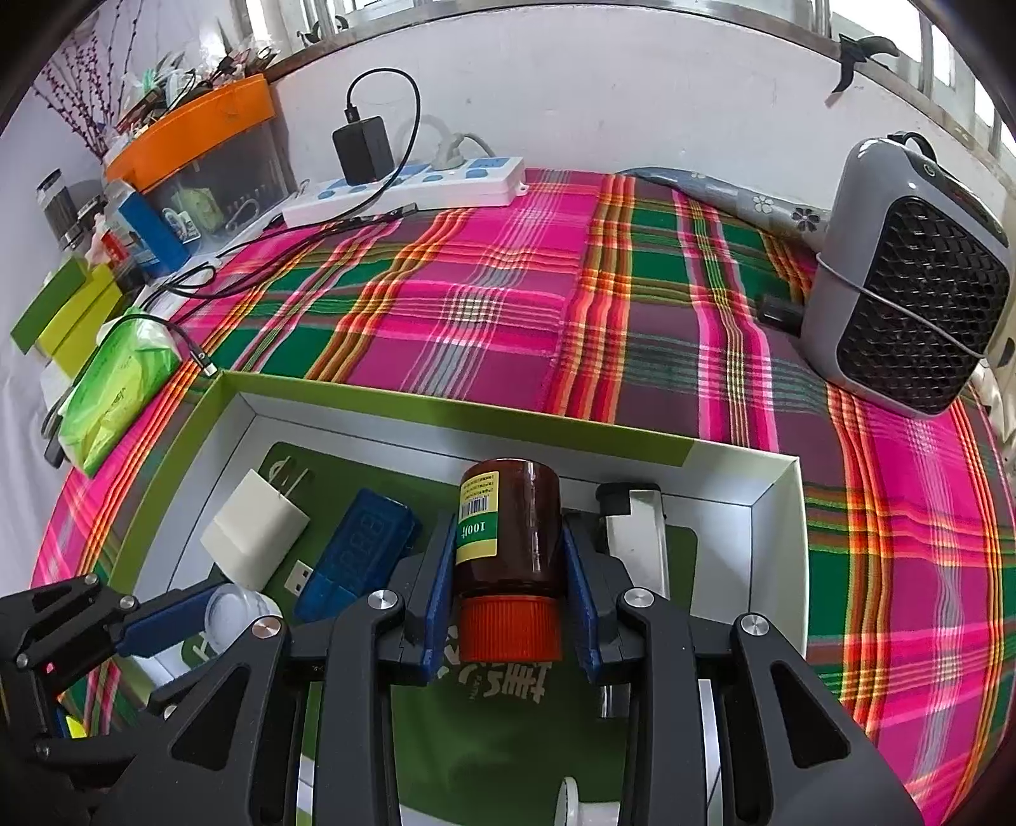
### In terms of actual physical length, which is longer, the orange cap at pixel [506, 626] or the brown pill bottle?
the brown pill bottle

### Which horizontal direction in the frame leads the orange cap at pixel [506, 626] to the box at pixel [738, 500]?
right

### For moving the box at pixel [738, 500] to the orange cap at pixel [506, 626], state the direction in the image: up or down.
down

